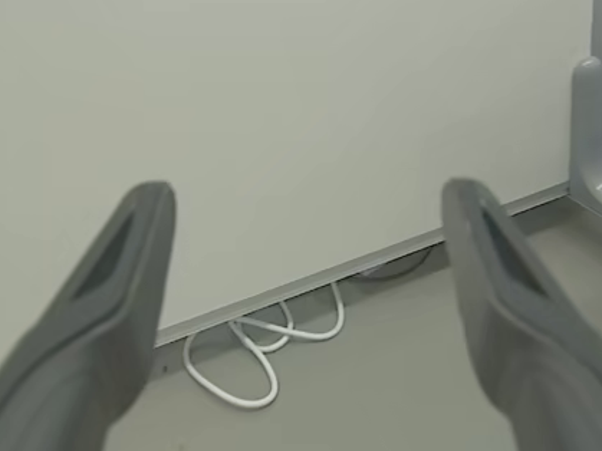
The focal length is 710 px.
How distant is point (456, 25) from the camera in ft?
2.351

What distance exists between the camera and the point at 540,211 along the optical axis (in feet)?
3.209

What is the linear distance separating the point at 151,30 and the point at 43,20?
0.295 ft

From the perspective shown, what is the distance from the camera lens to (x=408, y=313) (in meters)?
0.855

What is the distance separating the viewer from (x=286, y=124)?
70.6 cm

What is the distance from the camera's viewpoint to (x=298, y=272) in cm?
80.5

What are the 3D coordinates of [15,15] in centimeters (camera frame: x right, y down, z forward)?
(-23.6, -17.4, 57.1)

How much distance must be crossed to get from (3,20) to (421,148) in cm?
44.2

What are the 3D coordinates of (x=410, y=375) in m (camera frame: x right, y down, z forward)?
(0.119, 0.161, 0.776)

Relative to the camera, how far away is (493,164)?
82.5 centimetres

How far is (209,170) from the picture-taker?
0.702 m

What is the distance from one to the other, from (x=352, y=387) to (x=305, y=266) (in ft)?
0.459

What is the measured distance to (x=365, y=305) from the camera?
87.6 cm

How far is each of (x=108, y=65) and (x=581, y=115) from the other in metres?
0.557

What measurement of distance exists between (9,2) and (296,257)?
39.4 cm

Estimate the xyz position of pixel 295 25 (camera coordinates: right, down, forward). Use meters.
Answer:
(-0.005, -0.192, 0.656)

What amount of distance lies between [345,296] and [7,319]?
390 mm

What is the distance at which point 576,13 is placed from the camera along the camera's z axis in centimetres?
76.3
